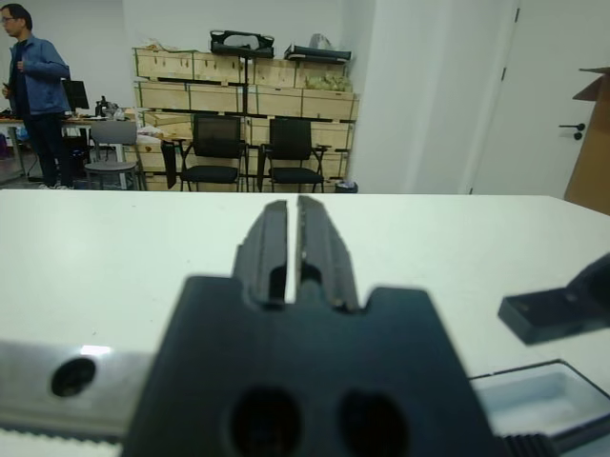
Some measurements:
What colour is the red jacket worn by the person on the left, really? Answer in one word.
Blue

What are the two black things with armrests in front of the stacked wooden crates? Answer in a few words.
Two black chairs

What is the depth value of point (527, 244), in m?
Approximately 0.45 metres

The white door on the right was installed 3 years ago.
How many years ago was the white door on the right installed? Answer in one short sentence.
The white door was installed 3 years ago.

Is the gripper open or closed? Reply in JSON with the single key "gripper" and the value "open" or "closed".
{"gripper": "closed"}

